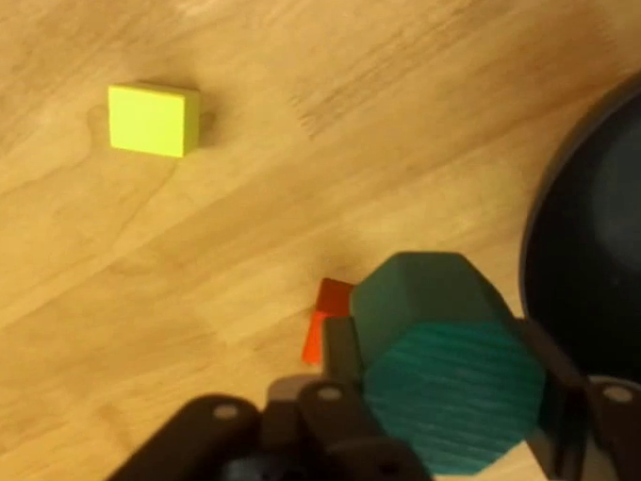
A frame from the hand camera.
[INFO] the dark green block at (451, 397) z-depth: 14.2 centimetres
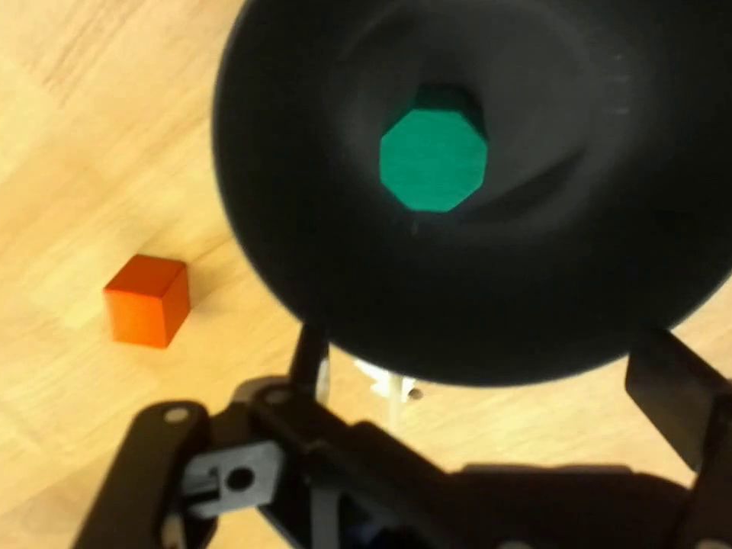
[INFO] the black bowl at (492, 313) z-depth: 23.6 centimetres
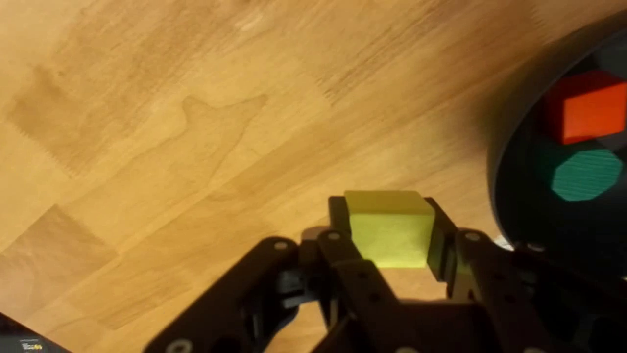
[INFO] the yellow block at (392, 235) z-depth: 14.9 centimetres
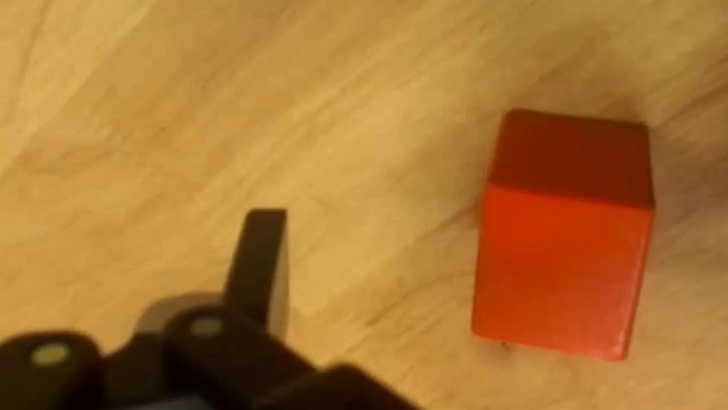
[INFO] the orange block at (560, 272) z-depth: 15.3 centimetres
